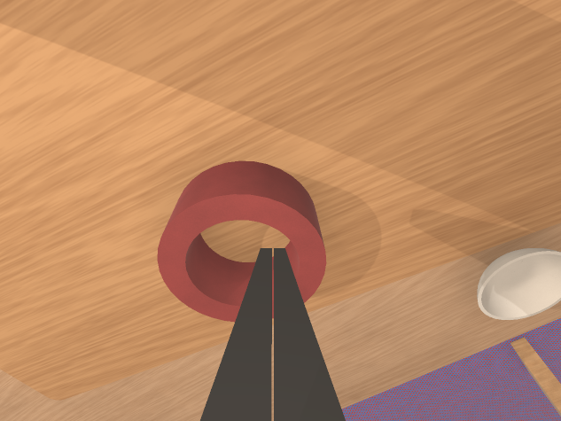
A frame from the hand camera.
Guess how far the bowl at <521, 284> is from the lens. (in inches) Answer: Around 11.7 inches.
Give the depth of pixel <16, 331> relative to the camera. (in inches) Answer: Around 12.4 inches.
Estimate depth: pixel <52, 401>. (in inches) Answer: Around 15.1 inches.
When you look at this picture and think about how far things are from the camera, which would you say is nearer, pixel <478, 314> or pixel <483, 384>? Answer: Pixel <478, 314>.
Let me know the depth of pixel <252, 232>. (in inches) Answer: Around 10.3 inches.
Depth of pixel <336, 280> from the viewer in inches? Answer: Around 11.5 inches.
What is the true 3D distance from pixel <483, 384> to the bowl at <521, 284> in inches? Answer: Around 82.8 inches.
